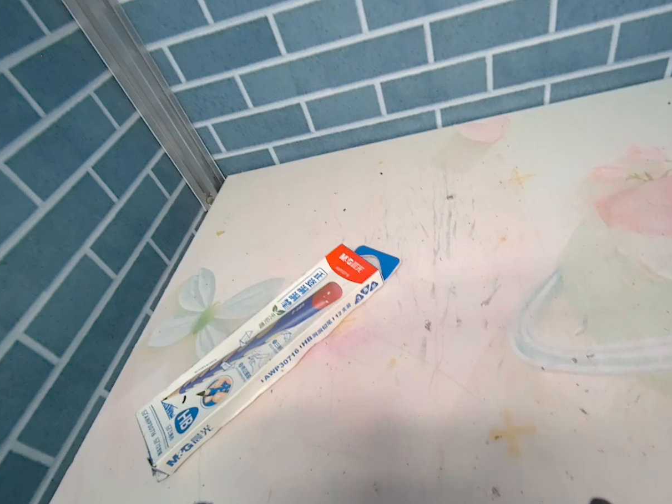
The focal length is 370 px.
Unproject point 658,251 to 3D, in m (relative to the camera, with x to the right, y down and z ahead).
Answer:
(0.213, -0.001, 0.214)

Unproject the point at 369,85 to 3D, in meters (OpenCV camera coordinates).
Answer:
(0.043, -0.177, 0.446)

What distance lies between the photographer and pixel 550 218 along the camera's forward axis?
26.9 cm

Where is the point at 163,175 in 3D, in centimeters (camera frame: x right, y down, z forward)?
(-19.7, -8.2, 49.5)

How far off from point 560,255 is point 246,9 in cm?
38.7

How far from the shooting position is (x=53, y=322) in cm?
35.3

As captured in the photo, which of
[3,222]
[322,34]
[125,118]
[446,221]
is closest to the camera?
[446,221]

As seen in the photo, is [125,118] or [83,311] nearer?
[83,311]

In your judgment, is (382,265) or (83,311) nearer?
(382,265)

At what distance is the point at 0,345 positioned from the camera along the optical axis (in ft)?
1.03

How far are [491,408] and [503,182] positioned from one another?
0.20m

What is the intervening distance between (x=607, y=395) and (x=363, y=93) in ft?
1.27

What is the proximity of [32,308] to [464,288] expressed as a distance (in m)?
0.34

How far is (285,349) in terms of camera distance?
264 millimetres

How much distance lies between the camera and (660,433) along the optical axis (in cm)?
14.9

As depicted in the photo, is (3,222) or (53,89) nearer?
(3,222)

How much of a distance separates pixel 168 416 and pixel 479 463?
209 millimetres

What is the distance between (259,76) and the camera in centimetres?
46.8

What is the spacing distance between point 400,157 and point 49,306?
34.2 cm

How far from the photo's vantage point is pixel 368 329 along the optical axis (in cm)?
26.0

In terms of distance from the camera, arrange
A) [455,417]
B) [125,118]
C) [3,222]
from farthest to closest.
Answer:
[125,118] > [3,222] > [455,417]

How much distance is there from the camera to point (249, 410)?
251mm

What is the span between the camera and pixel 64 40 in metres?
0.41
